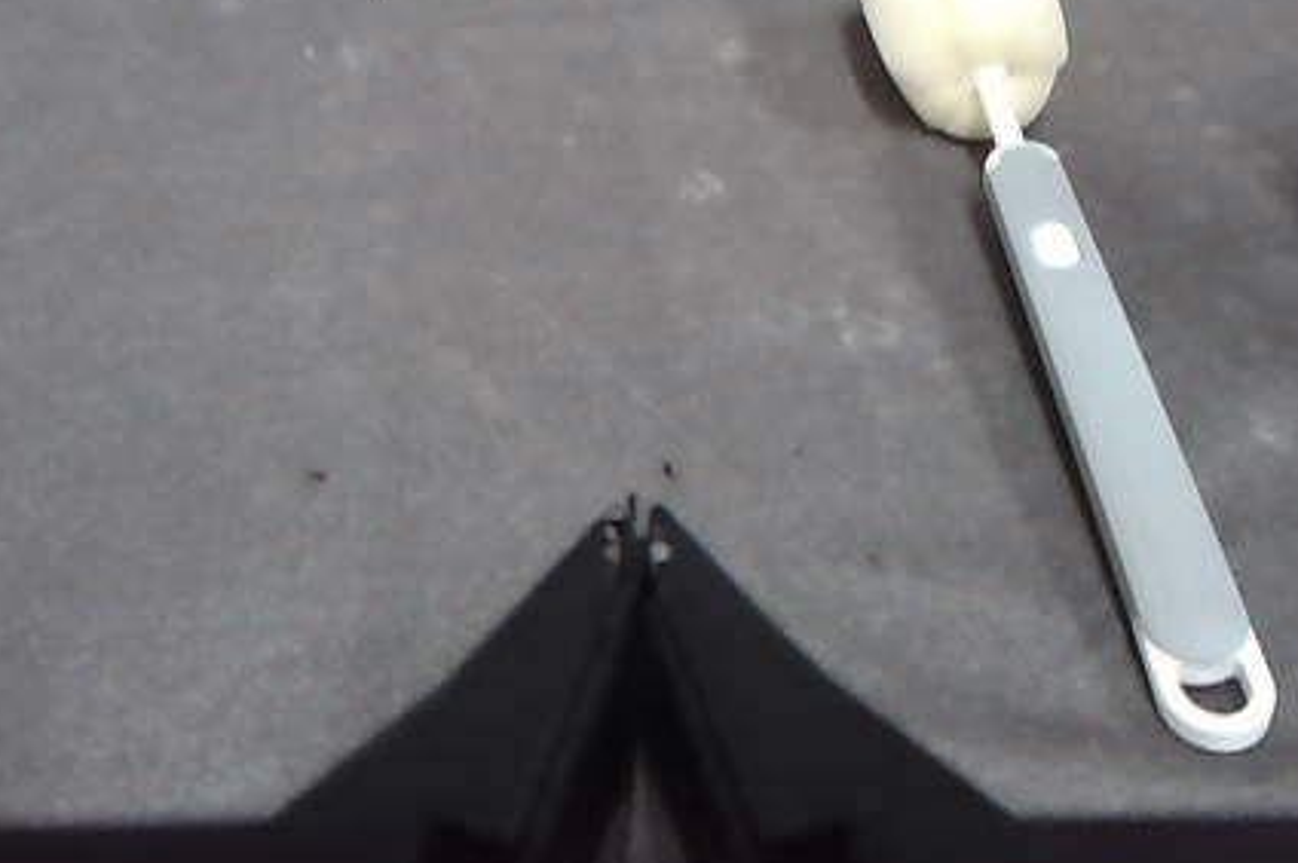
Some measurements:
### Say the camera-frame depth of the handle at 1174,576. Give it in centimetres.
25.1 cm

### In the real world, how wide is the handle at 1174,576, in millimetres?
19 mm

